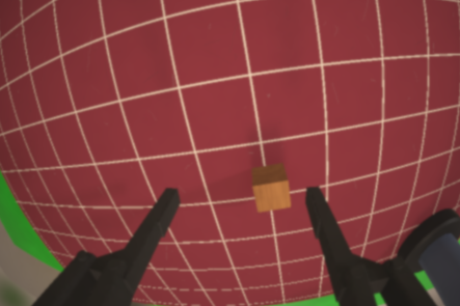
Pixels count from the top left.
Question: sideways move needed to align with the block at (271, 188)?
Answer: 1.6cm to the right or so.

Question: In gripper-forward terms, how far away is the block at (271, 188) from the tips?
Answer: Estimated 1.7cm.

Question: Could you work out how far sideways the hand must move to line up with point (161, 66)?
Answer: 4.8cm to the left, more or less.

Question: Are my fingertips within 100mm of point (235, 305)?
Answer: no

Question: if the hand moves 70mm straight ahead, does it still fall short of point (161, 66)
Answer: no

